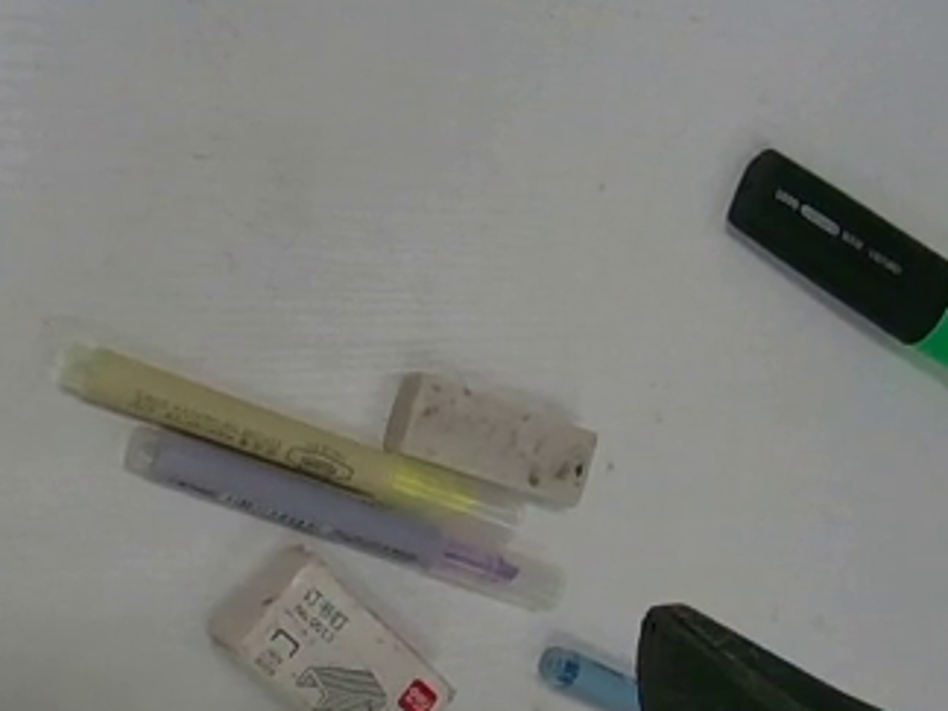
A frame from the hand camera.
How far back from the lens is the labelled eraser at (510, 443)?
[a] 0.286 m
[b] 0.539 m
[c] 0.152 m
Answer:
a
